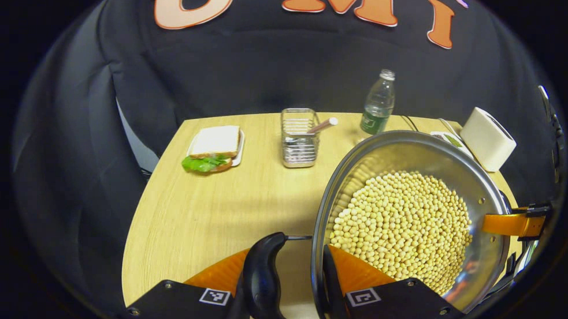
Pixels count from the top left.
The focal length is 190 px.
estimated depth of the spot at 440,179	7.2 in.
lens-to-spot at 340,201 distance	6.6 in.
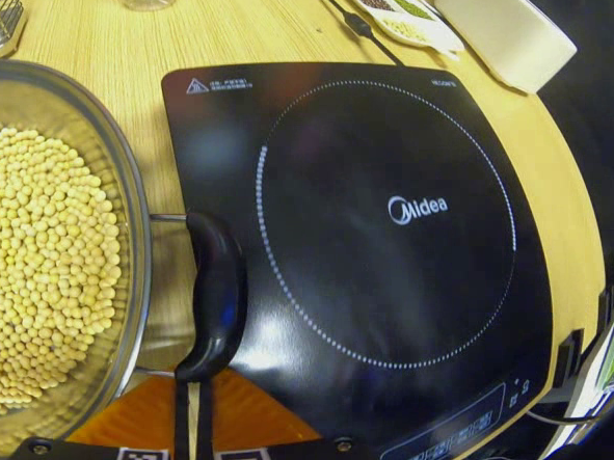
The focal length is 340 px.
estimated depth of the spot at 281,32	10.3 in.
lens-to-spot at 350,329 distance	5.7 in.
